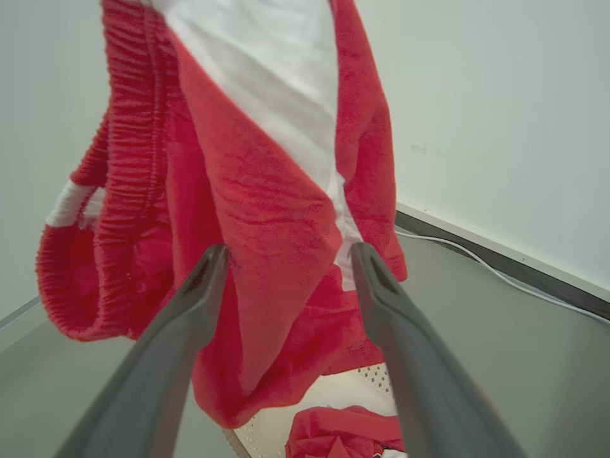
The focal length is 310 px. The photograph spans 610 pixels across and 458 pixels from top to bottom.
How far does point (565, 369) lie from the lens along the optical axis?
1.686 feet

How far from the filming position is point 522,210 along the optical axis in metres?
0.524

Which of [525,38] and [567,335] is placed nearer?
[525,38]

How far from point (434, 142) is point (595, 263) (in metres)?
0.299

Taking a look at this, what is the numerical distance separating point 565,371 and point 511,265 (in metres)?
0.182

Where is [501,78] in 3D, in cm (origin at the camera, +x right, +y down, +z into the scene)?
(27.7, -21.2, 45.7)

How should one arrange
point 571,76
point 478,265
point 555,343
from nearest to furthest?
1. point 571,76
2. point 555,343
3. point 478,265

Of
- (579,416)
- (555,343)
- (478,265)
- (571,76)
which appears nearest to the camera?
(571,76)

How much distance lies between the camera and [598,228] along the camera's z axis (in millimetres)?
464

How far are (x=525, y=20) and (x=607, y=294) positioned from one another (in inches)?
16.27

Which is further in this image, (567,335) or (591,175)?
(567,335)

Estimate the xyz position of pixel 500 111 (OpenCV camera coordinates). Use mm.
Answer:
(286, -172, 477)

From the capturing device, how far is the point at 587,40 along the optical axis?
0.378 meters

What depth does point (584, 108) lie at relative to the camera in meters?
0.412

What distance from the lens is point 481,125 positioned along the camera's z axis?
0.505 meters

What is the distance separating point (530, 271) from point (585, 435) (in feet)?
0.807

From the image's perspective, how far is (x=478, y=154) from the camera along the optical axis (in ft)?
1.732

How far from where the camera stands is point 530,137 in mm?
467

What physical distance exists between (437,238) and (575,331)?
0.884 feet

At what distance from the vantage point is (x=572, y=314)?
0.583m

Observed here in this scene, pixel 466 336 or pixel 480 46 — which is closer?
pixel 480 46

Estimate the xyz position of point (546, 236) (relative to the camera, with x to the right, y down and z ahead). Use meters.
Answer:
(0.380, 0.012, 0.518)

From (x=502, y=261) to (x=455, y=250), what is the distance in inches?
3.38
